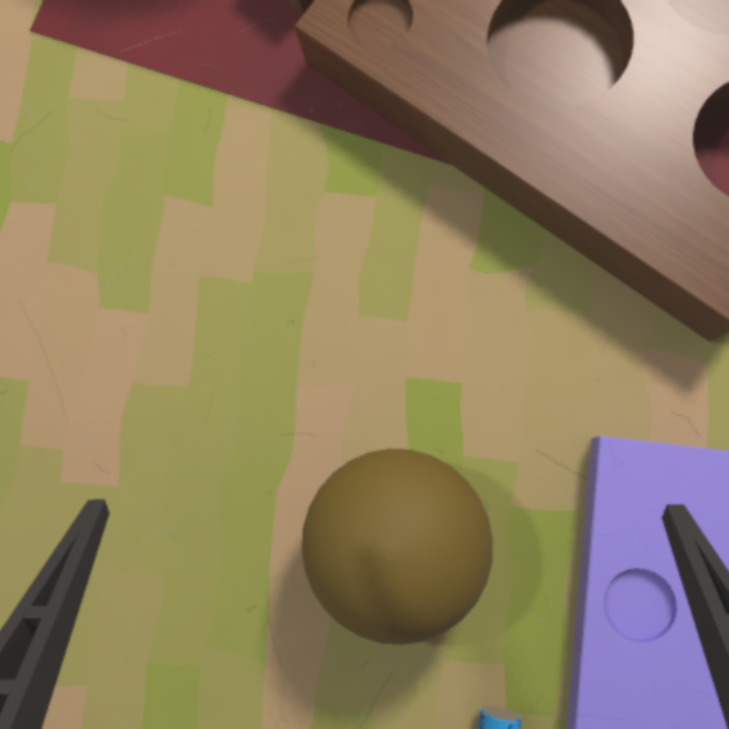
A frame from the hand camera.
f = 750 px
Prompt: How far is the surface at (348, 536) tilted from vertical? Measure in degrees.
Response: 66

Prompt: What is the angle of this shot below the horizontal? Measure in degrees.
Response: 80

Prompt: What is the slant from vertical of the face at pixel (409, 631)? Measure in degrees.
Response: 38

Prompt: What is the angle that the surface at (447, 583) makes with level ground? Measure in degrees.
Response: 37

